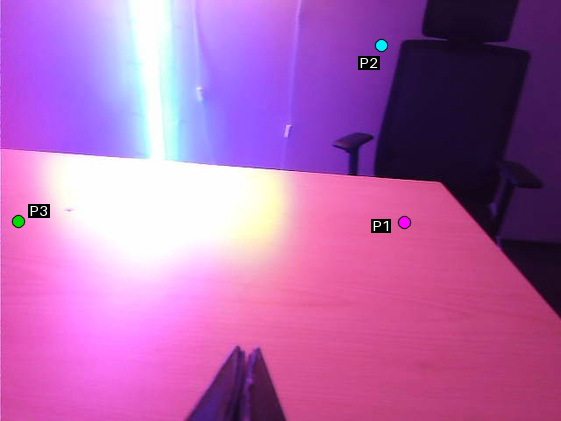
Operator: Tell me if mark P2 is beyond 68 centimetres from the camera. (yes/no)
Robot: Yes.
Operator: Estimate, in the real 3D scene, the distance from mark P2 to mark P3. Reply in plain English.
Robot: As the crow flies, mark P2 to mark P3 is 154 centimetres.
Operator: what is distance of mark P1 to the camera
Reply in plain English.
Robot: From where the picture was taken, mark P1 is about 56 centimetres away.
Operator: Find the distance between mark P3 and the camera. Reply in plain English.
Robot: The range from the camera to mark P3 is 49 centimetres.
